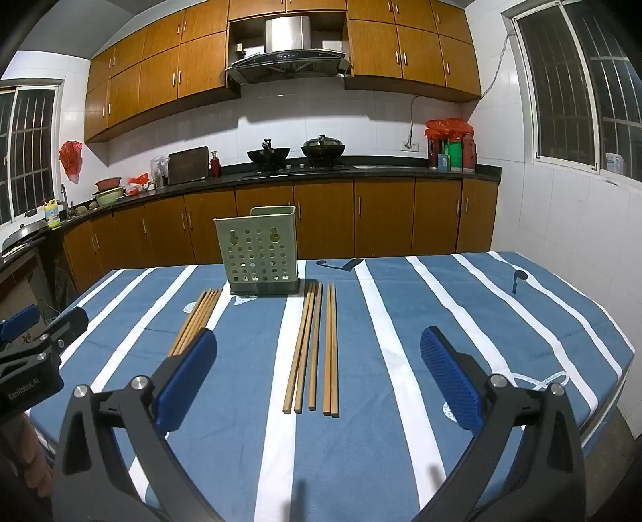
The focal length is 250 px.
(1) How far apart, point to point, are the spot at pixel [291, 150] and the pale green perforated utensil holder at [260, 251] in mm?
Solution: 1750 millimetres
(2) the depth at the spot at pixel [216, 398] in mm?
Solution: 222 millimetres
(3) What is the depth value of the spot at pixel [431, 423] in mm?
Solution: 183 millimetres
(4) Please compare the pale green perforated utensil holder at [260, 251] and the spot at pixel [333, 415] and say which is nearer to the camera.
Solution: the spot at pixel [333, 415]
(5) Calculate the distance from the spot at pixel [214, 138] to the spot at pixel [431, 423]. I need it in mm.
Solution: 2280 millimetres
